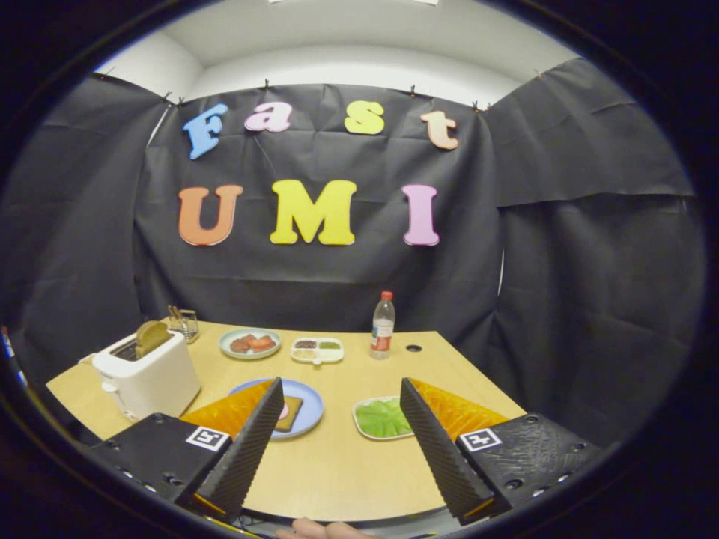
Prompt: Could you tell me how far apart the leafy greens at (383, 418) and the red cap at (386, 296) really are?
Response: 0.373 meters

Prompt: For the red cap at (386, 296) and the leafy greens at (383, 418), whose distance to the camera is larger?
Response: the red cap

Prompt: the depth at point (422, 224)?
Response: 0.994 meters

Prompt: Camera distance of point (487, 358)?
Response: 1.020 meters

